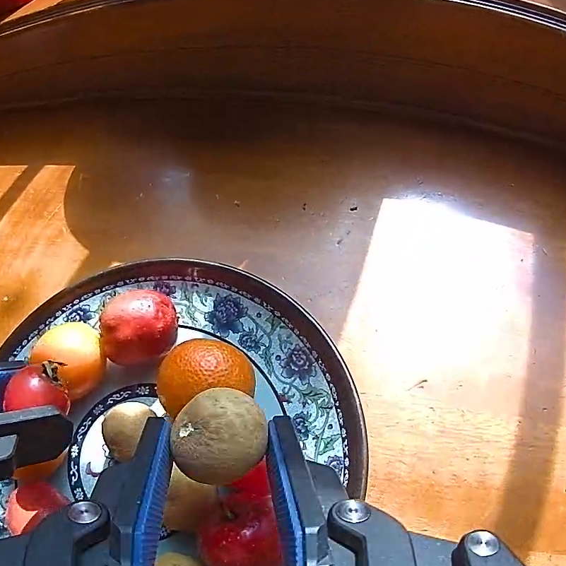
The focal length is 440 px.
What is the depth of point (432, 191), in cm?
21.3
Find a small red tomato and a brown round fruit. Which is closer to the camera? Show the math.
Small red tomato: pixel (140, 319), depth ≈ 17.0 cm
Brown round fruit: pixel (218, 437), depth ≈ 10.7 cm
Depths: 10.7 < 17.0
Closer to the camera: brown round fruit
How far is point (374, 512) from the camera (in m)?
0.078
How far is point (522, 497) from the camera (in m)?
0.132
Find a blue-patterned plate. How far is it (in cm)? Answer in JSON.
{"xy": [304, 380], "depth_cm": 16.7}
